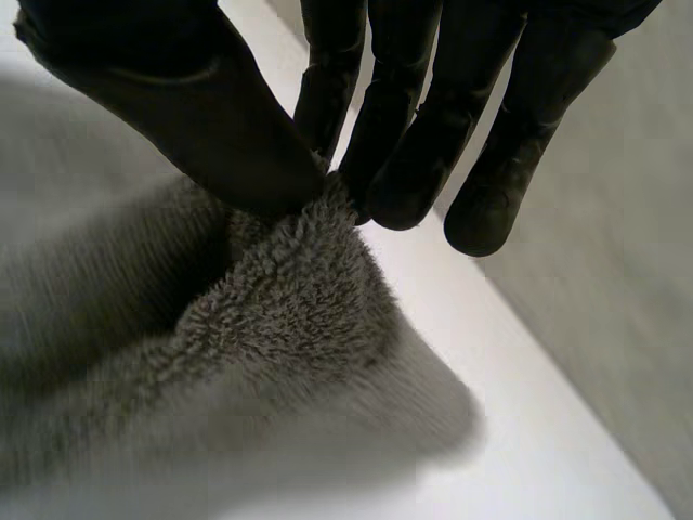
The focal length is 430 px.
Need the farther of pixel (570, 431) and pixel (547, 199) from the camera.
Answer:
Pixel (547, 199).
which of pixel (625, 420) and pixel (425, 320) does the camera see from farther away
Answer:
Pixel (625, 420).
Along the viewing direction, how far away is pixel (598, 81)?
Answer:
~21.5 inches.
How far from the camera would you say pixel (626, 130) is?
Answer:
~21.0 inches.
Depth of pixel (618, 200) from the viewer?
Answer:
~21.5 inches.
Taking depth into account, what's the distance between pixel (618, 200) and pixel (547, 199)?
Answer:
~3.4 inches.
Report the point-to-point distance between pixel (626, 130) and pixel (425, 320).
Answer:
~14.3 inches.
